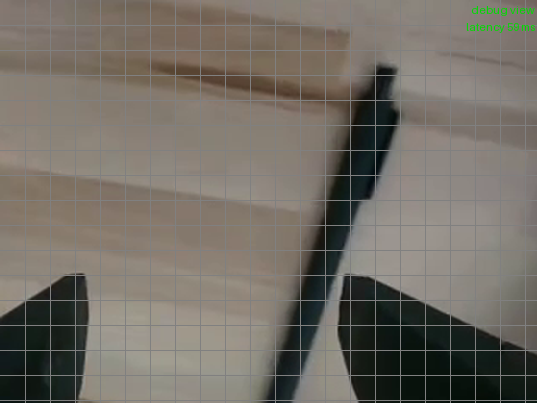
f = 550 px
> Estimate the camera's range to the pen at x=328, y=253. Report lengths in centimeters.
19.6 centimeters.
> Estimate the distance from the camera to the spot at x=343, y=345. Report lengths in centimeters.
10.9 centimeters.
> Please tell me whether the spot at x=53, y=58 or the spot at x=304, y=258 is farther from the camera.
The spot at x=304, y=258.
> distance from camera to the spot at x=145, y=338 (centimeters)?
20.5 centimeters.
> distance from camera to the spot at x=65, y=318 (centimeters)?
8.2 centimeters.
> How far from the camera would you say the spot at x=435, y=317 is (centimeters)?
9.2 centimeters.
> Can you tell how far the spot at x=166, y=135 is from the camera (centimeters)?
17.8 centimeters.
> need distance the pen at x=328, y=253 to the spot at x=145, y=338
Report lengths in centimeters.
7.5 centimeters.
